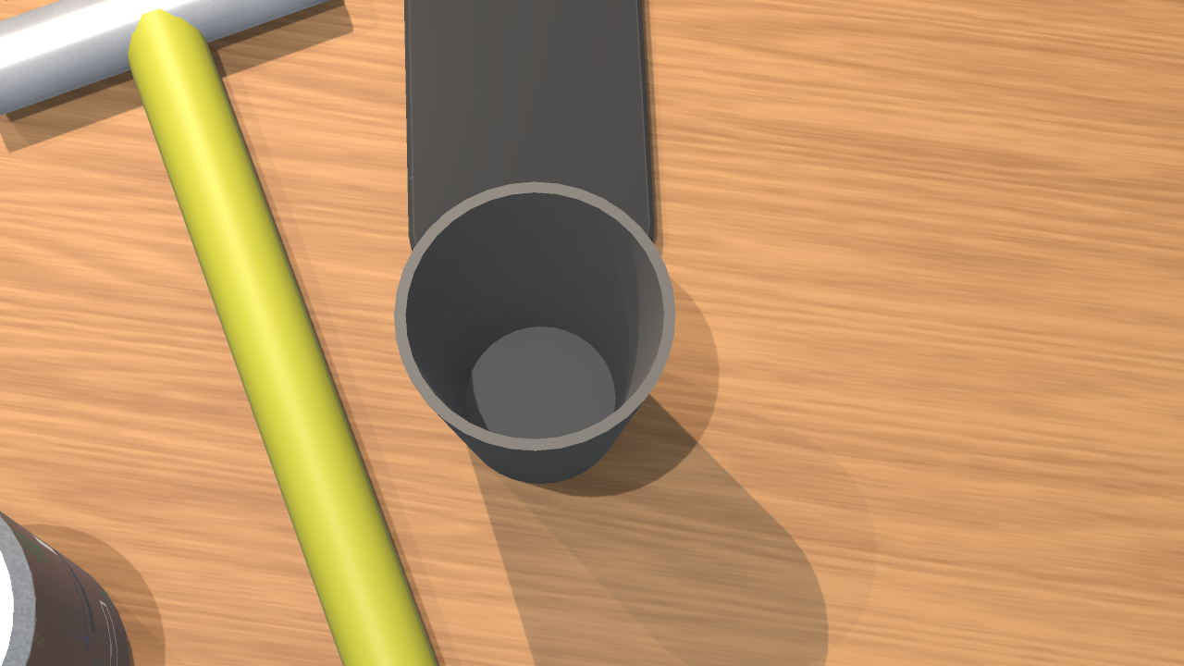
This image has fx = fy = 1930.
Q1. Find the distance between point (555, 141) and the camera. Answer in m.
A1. About 0.599 m

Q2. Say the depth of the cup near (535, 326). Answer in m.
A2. About 0.586 m

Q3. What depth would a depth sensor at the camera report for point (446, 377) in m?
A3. About 0.549 m

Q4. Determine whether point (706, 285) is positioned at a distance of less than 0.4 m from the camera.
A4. No

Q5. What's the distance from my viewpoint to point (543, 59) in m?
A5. About 0.607 m

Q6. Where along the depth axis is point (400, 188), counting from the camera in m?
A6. About 0.603 m

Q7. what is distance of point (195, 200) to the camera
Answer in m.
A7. About 0.577 m

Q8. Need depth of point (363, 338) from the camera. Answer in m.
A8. About 0.589 m

